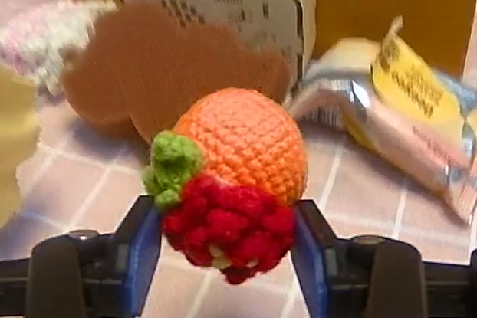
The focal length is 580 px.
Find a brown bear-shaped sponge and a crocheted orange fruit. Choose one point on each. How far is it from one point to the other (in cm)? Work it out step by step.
Brown bear-shaped sponge: pixel (145, 66), depth ≈ 30.3 cm
Crocheted orange fruit: pixel (247, 139), depth ≈ 14.0 cm
Offset across the image ≈ 5.4 cm
Depth offset = 30.3 - 14.0 = 16.3 cm
Straight-line distance = √(offset across the image² + depth offset²) = √(5.4² + 16.3²) = 17.2 cm
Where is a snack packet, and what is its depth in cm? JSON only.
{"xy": [430, 125], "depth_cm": 27.5}
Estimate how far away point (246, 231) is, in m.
0.128
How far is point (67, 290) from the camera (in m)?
0.079
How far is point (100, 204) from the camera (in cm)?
28.7
